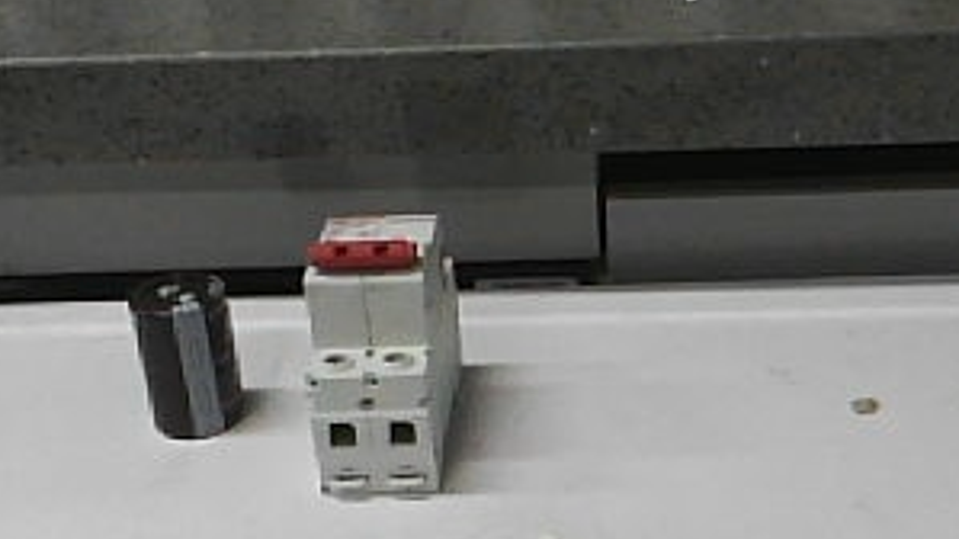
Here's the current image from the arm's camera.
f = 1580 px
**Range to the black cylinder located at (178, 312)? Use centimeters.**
48.6 cm.

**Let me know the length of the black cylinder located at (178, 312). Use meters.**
0.051 m.

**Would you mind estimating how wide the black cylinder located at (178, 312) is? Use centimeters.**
2.8 cm.

